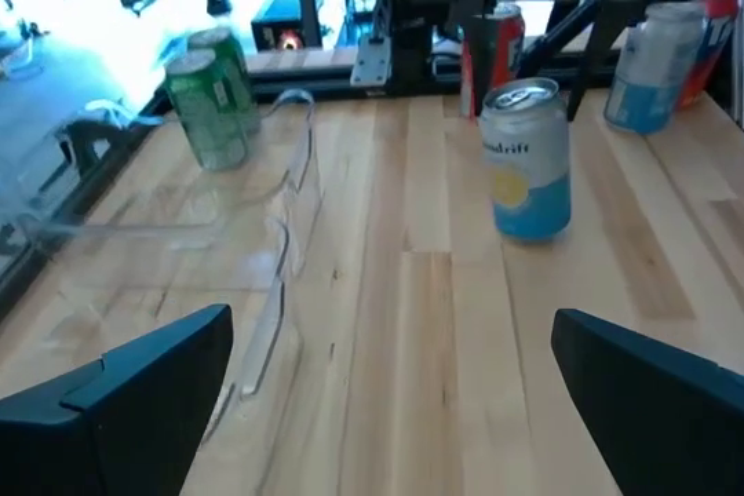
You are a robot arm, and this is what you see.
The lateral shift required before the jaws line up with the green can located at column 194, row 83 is 0.17 m left.
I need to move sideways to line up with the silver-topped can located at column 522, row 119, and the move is 0.11 m right.
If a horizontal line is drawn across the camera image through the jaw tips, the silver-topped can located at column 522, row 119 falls above it.
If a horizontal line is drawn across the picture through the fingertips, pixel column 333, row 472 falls below it.
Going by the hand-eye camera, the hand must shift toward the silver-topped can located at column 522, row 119 up.
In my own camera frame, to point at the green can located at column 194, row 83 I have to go up.
